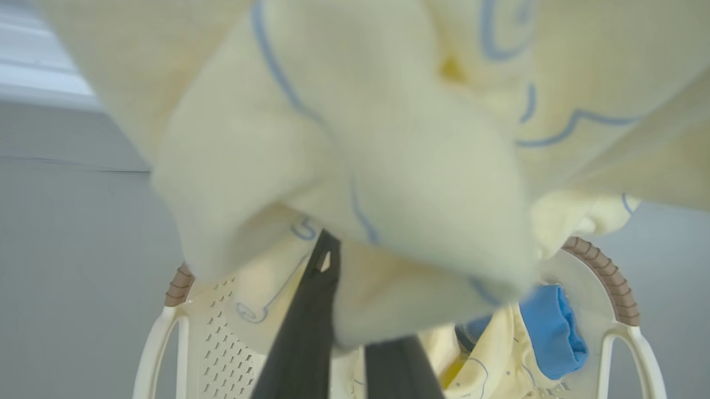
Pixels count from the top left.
The camera sees the point at (661, 231) at a depth of 39.8 cm.
The direct distance between the point at (643, 277) and the point at (647, 357) works out to 30.0 cm.
From the look of it, the point at (647, 357) is 16.9 cm from the camera.
The distance between the lens and the point at (630, 269) is 39.2 cm.
